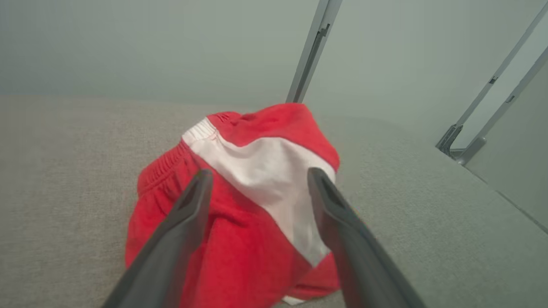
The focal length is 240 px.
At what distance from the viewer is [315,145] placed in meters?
0.126

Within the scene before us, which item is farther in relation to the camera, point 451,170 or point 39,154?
point 451,170

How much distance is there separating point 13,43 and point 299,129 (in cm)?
66.5

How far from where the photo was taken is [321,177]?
0.315ft

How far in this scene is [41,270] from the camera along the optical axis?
133 millimetres

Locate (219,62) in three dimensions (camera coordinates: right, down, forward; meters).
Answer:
(-0.146, -0.244, 0.650)

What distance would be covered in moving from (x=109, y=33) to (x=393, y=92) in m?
0.938

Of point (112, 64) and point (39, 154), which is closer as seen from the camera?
point (39, 154)

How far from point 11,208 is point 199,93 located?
1.867 ft

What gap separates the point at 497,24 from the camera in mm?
906

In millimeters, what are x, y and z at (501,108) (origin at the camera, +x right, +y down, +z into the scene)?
(971, -193, 1045)

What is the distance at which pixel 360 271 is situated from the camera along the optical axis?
0.205 ft

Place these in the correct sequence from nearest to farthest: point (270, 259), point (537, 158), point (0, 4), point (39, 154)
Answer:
1. point (270, 259)
2. point (39, 154)
3. point (0, 4)
4. point (537, 158)

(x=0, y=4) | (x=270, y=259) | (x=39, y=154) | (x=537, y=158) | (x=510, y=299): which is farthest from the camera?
(x=537, y=158)

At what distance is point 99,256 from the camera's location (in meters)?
0.150

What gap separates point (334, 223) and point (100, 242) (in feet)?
0.526

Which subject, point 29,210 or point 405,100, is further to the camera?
point 405,100

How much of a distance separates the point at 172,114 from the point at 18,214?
183mm

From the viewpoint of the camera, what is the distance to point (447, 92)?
106.5 centimetres

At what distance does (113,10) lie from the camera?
1.611 ft

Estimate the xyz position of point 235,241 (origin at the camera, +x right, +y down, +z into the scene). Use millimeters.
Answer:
(-18, 42, 117)

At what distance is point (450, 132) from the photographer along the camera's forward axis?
1.239m

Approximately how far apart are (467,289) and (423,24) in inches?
33.43
